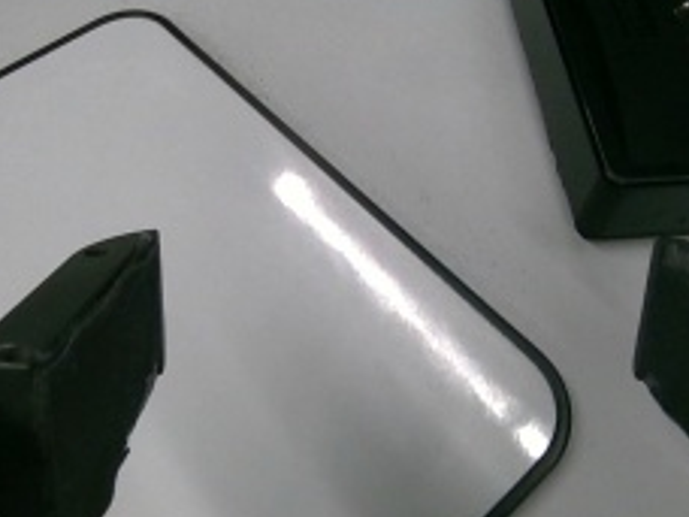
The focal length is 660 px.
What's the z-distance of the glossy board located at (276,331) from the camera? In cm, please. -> The glossy board located at (276,331) sits about 16.7 cm away.
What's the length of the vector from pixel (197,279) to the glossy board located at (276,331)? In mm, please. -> It comes to 27 mm.
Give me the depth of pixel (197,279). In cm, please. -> Somewhere near 17.5 cm.
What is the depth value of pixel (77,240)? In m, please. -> That's 0.183 m.
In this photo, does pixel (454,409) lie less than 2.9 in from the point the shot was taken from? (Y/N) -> N
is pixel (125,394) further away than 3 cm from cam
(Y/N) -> Y
